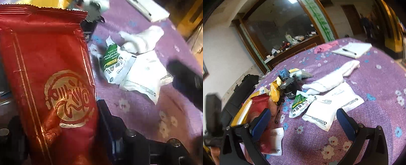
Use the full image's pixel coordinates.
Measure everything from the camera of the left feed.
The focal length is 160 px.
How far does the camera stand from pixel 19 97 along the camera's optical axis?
0.265 feet

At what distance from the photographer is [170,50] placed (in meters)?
0.376

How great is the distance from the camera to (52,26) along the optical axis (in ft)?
0.371

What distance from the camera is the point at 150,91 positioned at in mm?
239

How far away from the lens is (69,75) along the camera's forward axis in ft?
0.339

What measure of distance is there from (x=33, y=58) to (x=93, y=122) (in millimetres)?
58

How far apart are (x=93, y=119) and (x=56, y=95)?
0.030 metres

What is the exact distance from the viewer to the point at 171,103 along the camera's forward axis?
0.267 meters

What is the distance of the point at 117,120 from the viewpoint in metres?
0.099

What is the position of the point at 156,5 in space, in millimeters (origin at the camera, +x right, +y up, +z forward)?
(231, 284, 527)

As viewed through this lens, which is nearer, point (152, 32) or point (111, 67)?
point (111, 67)

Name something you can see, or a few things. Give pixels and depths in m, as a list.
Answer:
- red foil packet (53,93): 0.092 m

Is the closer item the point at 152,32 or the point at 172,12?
the point at 152,32

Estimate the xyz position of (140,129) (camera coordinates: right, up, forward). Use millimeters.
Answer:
(57, -65, 207)

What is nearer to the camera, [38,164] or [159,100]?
[38,164]

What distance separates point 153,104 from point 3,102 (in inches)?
8.43

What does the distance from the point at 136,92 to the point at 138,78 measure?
21 mm

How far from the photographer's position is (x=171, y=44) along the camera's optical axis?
0.402 m
